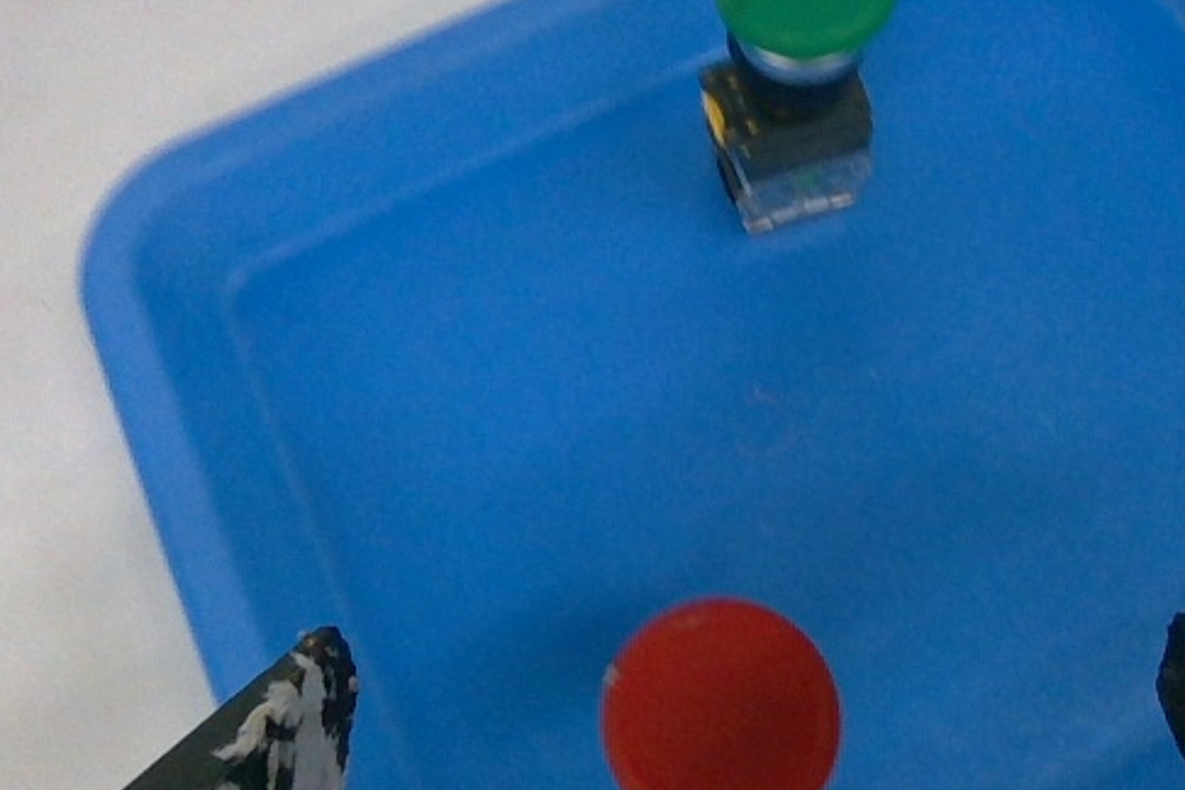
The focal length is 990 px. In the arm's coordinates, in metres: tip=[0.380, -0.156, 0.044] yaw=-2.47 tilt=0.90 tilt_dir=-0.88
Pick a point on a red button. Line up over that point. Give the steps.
Red button: at (722, 722)
Spot straight below the gripper: (752, 710)
Offset right in the picture ≈ -0.005 m
Offset up in the picture ≈ -0.002 m
Picture right, in the arm's axes = (cos(yaw), sin(yaw)) = (cos(-2.47), sin(-2.47)) = (-0.783, -0.622)
Picture up, in the arm's axes = (-sin(yaw), cos(yaw)) = (0.622, -0.783)
Move = offset right * picture right + offset up * picture up = -0.005 * (-0.783, -0.622) + (-0.002) * (0.622, -0.783) = (0.003, 0.005) m
New position = tip + move = (0.380, -0.156) + (0.003, 0.005) = (0.383, -0.151) m
Distance to move = sqrt(0.003^2 + 0.005^2) = 0.006 m
Lined up to begin with (within 0.02 m)? 0.006 < 0.02, so yes
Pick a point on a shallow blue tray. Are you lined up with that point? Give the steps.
Shallow blue tray: at (488, 388)
Spot straight below the gripper: (752, 710)
Offset right in the picture ≈ -0.064 m
Offset up in the picture ≈ 0.090 m
Picture right, in the arm's axes = (cos(yaw), sin(yaw)) = (cos(-2.47), sin(-2.47)) = (-0.783, -0.622)
Picture up, in the arm's axes = (-sin(yaw), cos(yaw)) = (0.622, -0.783)
Move = offset right * picture right + offset up * picture up = -0.064 * (-0.783, -0.622) + 0.090 * (0.622, -0.783) = (0.106, -0.031) m
New position = tip + move = (0.380, -0.156) + (0.106, -0.031) = (0.486, -0.187) m
Distance to move = sqrt(0.106^2 + (-0.031)^2) = 0.110 m
Lined up (within 0.02 m)? 0.110 >= 0.02, so no
